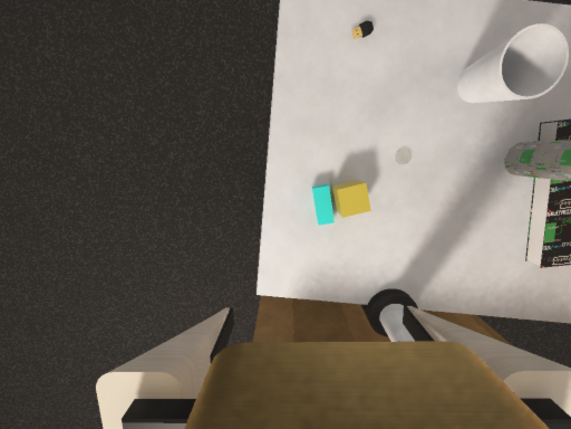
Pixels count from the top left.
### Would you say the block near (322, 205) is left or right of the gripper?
Right

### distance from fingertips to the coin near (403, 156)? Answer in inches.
About 15.0 in

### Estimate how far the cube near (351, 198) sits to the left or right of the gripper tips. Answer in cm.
8.1 cm right

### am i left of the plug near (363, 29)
Yes

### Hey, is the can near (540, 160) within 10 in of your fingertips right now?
No

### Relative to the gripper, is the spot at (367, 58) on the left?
No

